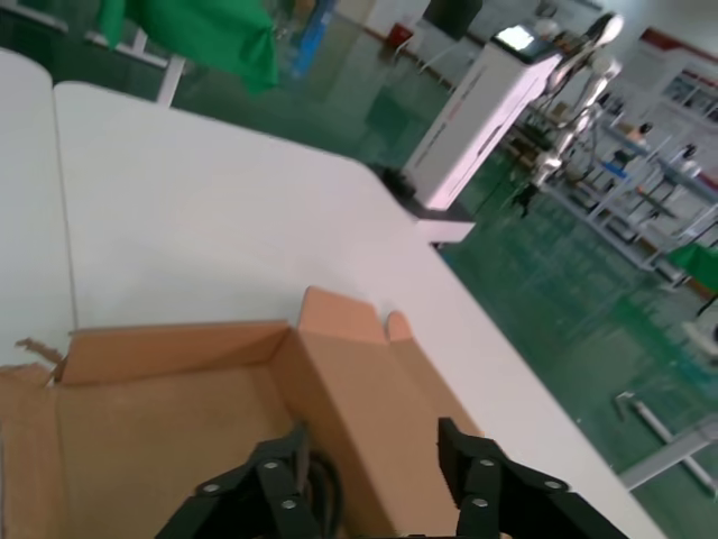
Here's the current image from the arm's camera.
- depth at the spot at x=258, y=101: 2747mm
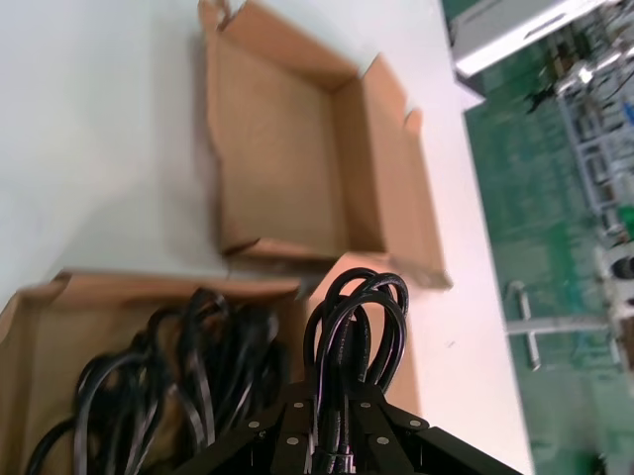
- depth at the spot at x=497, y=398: 590mm
